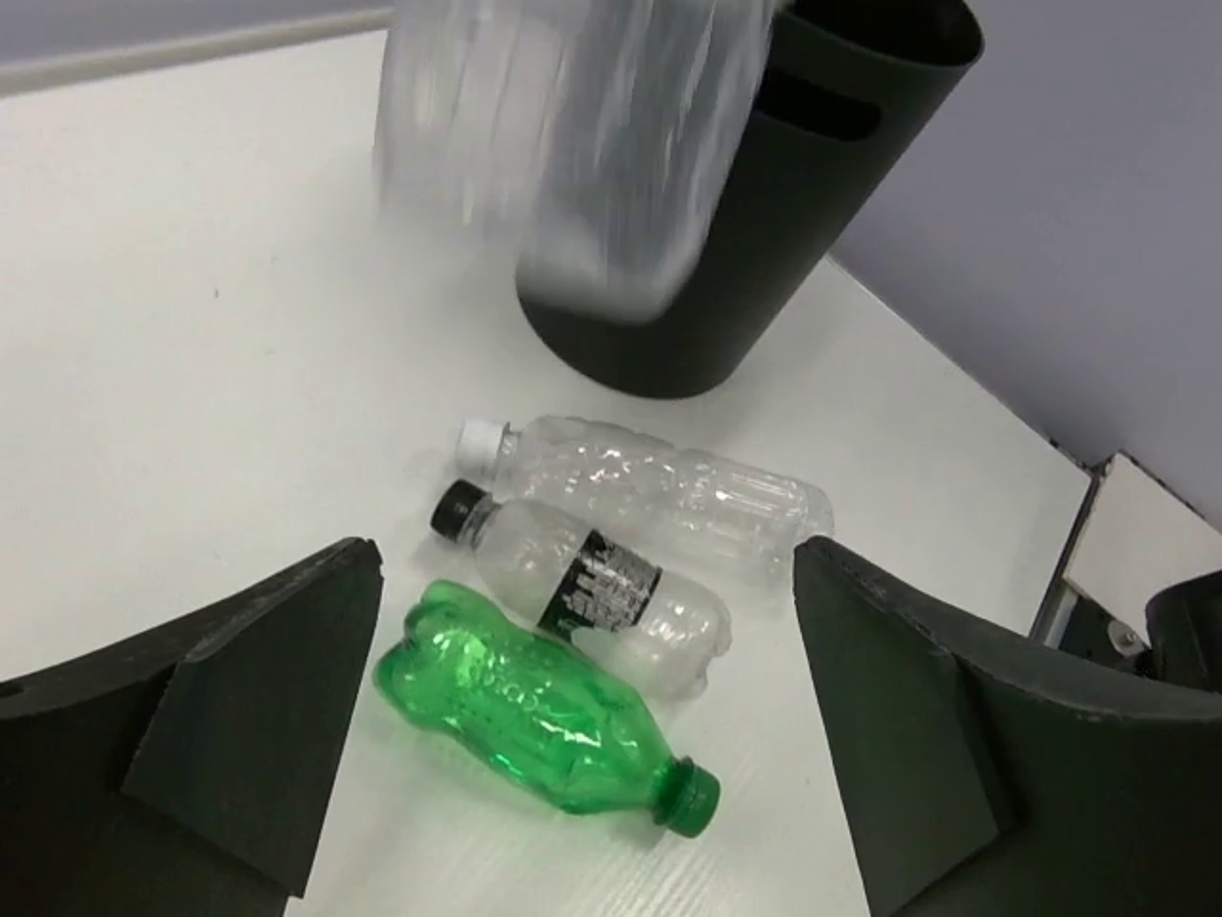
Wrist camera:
Quick one: is the green bottle under 3 cm wide?
No.

The green bottle — how long is it? Roughly is fine.
16 cm.

how far between the white cap at (478, 449) and the green bottle at (545, 717)
Roughly is fine.
14 cm.

depth from camera for the black bin
Roughly is fine.
31 cm.

